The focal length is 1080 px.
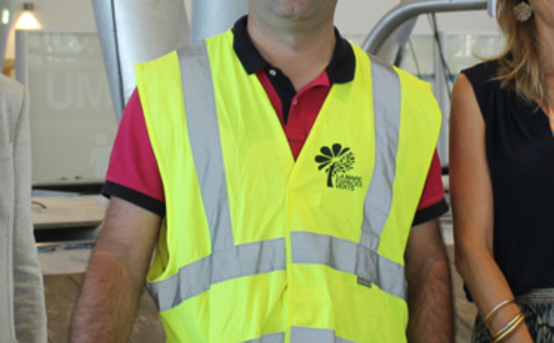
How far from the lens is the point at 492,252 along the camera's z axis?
226cm

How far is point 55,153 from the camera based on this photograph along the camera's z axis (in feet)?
47.9

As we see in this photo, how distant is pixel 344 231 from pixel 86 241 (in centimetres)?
323

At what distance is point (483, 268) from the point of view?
2178 millimetres

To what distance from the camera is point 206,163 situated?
1923mm

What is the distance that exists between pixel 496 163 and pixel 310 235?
54 cm

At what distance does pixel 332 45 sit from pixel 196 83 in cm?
28

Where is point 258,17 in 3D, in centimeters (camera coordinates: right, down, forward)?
(-3, -29, 203)

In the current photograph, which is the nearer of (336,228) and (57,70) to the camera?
(336,228)

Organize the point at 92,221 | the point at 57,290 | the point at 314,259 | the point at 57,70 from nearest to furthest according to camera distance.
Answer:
the point at 314,259 < the point at 57,290 < the point at 92,221 < the point at 57,70

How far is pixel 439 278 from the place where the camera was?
2086 millimetres

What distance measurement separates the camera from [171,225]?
193 centimetres

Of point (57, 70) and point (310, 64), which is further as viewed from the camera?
point (57, 70)

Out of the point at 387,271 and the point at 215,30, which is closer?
the point at 387,271

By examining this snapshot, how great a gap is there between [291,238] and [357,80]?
35 cm

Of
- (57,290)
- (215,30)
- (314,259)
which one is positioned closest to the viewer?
(314,259)

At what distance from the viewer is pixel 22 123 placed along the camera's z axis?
2344 millimetres

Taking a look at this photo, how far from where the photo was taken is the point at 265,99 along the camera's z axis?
6.43 ft

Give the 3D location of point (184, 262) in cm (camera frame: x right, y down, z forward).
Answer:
(-16, 16, 191)

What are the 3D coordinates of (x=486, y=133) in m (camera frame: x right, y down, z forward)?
(0.44, -0.08, 2.25)

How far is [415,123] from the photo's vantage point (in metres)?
2.05

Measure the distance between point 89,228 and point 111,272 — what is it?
3.45 metres

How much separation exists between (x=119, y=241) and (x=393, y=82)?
0.60 meters
